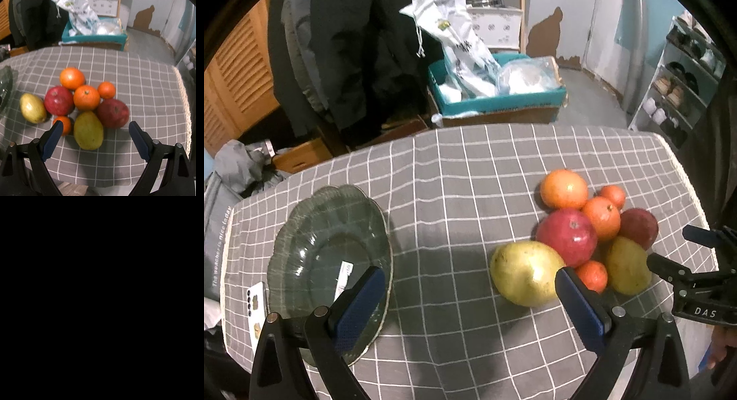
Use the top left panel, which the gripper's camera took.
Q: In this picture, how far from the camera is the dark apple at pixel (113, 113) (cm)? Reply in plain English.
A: Looking through the camera, the dark apple at pixel (113, 113) is about 17.6 cm away.
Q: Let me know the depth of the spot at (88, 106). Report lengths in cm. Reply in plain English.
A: From the lens, the spot at (88, 106) is about 19.7 cm away.
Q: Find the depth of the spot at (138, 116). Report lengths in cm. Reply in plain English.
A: The spot at (138, 116) sits 23.0 cm from the camera.
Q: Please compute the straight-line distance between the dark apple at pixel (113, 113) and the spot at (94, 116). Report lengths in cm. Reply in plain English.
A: A straight line from the dark apple at pixel (113, 113) to the spot at (94, 116) would be 3.7 cm long.
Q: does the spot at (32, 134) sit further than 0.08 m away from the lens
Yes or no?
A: yes
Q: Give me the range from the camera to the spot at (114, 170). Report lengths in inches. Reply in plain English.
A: The depth of the spot at (114, 170) is 6.2 in.
